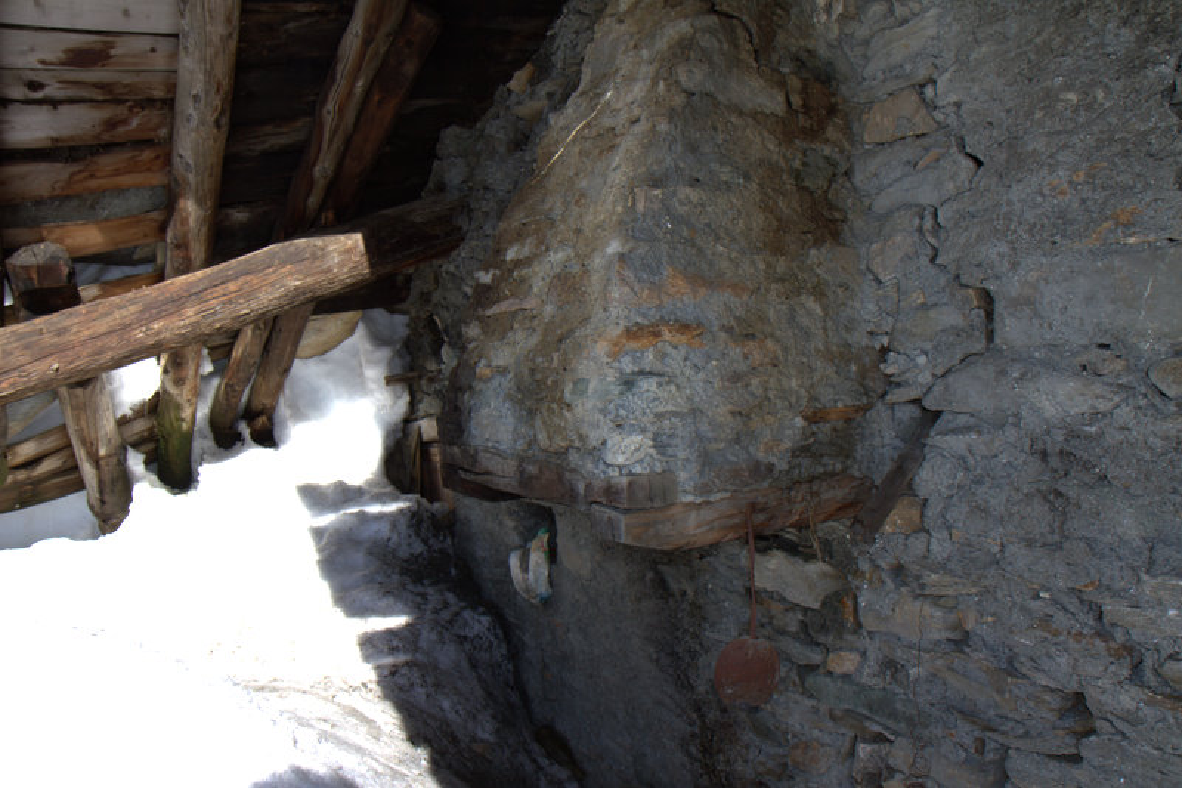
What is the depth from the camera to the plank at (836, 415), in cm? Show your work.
Edge pixels: (801, 414), (870, 408)
True span across the line of sight ≈ 22.5 cm
Apparent span = √((870 − 801)² + (414 − 408)²) = 69 px
Focal length ≈ 890 px
Distance = focal length × true span / apparent span = 890 × 22.5 / 69 = 290.2 cm
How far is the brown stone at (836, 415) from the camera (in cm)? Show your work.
Edge pixels: (801, 415), (869, 409)
True span across the line of sight ≈ 22.1 cm
Apparent span = √((869 − 801)² + (415 − 409)²) = 68 px
Distance = focal length × true span / apparent span = 890 × 22.1 / 68 = 289.2 cm
